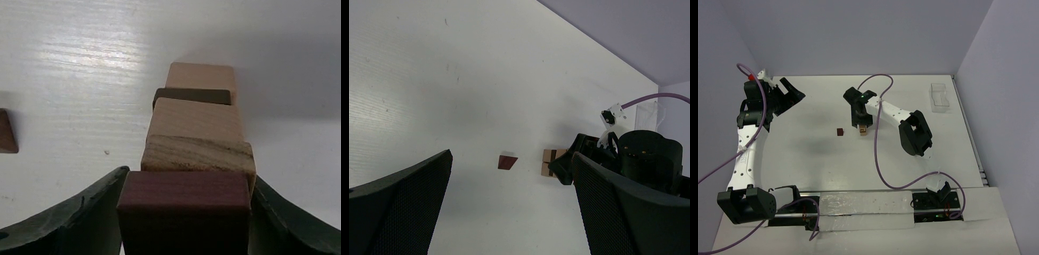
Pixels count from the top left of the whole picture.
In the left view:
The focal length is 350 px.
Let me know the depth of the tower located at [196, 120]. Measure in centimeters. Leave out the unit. 11.2
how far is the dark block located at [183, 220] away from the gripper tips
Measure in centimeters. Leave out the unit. 7.2
